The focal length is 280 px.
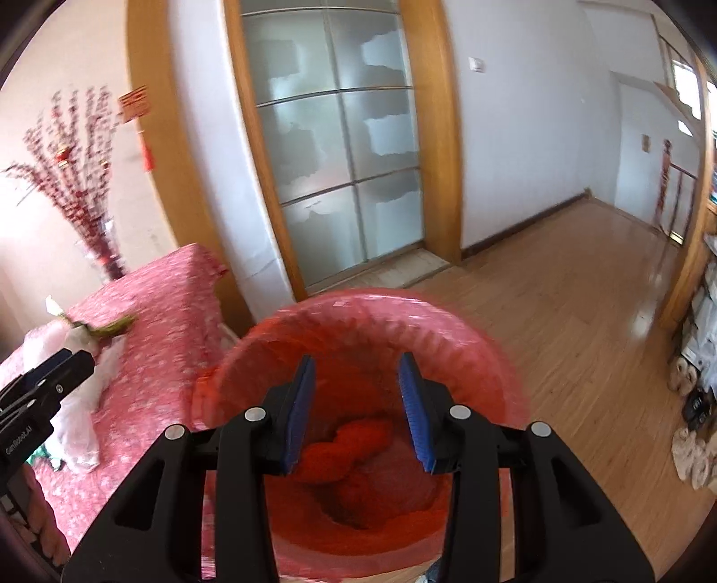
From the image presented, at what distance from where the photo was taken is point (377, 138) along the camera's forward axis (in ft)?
4.422

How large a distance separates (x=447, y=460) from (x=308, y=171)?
139.7 cm

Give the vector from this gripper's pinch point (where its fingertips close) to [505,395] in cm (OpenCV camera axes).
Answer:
(11.5, 4.5, 5.7)

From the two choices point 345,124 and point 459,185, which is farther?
point 459,185

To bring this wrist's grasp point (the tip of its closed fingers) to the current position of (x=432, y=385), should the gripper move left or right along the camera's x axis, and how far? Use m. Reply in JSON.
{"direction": "right", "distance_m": 0.025}

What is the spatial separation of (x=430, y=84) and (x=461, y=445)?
5.202ft

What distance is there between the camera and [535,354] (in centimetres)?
103.9

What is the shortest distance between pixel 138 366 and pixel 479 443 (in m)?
0.356

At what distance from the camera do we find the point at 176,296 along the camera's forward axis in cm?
36.5

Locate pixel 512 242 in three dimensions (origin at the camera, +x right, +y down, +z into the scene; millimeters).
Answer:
(1141, -362, 1791)

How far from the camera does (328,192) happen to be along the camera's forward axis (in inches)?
54.52

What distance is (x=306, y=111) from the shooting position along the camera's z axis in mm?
1103

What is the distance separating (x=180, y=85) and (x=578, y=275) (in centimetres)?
228.0

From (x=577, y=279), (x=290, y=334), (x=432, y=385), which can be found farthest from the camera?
(x=577, y=279)

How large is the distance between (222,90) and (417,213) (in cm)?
136.9

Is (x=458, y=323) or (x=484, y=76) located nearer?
(x=458, y=323)

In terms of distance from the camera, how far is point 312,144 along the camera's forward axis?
3.961ft

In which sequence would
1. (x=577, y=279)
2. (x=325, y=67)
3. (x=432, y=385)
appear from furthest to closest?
(x=577, y=279), (x=325, y=67), (x=432, y=385)

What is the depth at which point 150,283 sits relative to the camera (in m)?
0.420

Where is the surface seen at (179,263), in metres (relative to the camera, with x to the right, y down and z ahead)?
(-0.361, -0.058, 0.473)

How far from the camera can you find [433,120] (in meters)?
1.248

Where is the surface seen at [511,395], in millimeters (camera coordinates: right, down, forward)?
(121, 82, 183)

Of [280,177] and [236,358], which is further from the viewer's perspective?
[280,177]

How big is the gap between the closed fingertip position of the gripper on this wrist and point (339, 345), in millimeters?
213

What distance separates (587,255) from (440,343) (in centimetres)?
208.7

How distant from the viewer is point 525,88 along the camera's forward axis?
4.118 feet

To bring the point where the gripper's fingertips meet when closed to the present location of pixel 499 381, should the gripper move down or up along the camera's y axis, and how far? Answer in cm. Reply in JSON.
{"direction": "down", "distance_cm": 3.8}
